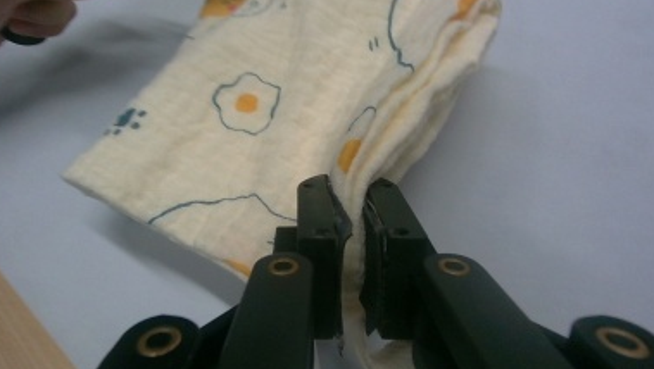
Query: What's the distance from my viewpoint to the surface at (358, 256)? Answer in inches. A rough figure will do. Number only.
Result: 4
Query: Give the depth of the cloth @ (292, 107) relative to the camera. Answer in inches. A rough figure will do. Number only.
Result: 6
Query: Tell me how far into the scene the surface at (544, 57) sits, measured from the camera. Answer in inches. A rough figure will do. Number only.
Result: 7
Query: Estimate depth: the surface at (97, 16). Answer in inches. A rough figure will do. Number only.
Result: 11
Query: How far is the cloth @ (292, 107) from the surface at (358, 256)? Answer in inches. A rough figure will do. Number only.
Result: 3
Query: Is the surface at (497, 280) nearer to the point the photo was taken from than the surface at (221, 130)?
Result: yes
Query: Could you estimate how far the surface at (88, 159) is from the camera? Answer in inches. A rough figure will do. Number only.
Result: 6
